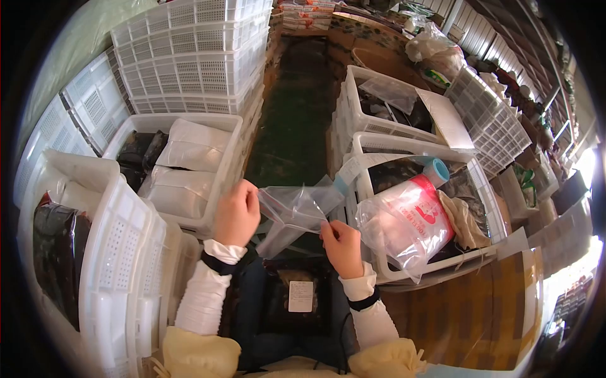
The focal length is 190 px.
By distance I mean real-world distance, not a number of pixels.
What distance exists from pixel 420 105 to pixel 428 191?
43.0 cm

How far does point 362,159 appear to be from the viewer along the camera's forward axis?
0.472 m

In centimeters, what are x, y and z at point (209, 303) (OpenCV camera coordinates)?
(-15.8, 17.5, 24.0)

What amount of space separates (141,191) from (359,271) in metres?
0.750

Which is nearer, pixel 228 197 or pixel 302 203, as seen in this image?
pixel 228 197

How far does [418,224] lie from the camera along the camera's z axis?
13.99 inches

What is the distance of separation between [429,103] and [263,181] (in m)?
0.878

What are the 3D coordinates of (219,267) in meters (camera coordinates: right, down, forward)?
(-0.134, 0.110, 0.251)

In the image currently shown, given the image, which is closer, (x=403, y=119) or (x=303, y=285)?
(x=303, y=285)

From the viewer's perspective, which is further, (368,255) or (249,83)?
(249,83)

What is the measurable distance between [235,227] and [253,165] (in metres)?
0.844

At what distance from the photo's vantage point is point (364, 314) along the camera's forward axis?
0.959 ft

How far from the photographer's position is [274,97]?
141.5 cm

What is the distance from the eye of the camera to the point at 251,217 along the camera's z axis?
0.287 meters

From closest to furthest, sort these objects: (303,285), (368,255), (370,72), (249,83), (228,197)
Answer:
(228,197), (303,285), (368,255), (249,83), (370,72)

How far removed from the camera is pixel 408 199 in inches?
16.24

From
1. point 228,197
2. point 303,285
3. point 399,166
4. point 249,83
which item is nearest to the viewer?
point 228,197

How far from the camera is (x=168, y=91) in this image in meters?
0.510

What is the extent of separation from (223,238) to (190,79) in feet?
1.909

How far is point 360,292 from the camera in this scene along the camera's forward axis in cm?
29.4

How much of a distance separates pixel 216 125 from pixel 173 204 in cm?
30.7

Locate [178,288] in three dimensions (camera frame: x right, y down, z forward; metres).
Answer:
(-0.266, 0.194, 0.292)

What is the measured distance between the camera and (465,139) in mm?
639
